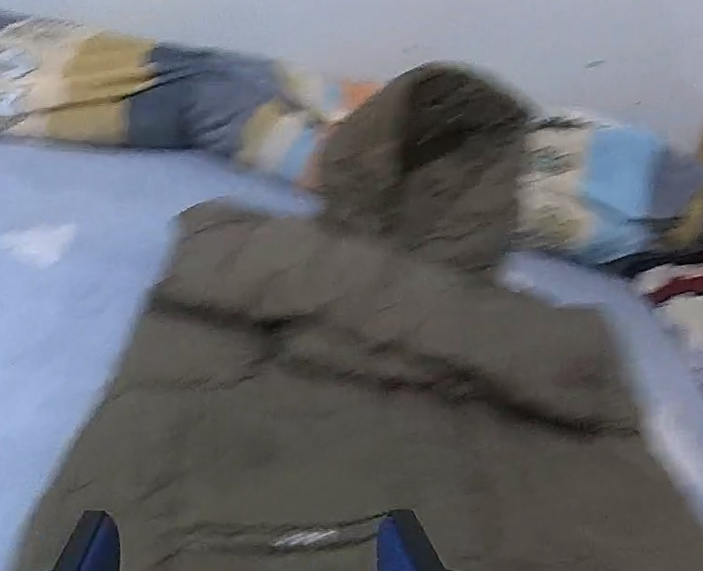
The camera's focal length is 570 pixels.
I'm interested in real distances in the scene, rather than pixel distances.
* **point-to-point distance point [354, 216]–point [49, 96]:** 0.461 m.
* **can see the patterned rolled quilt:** Yes.
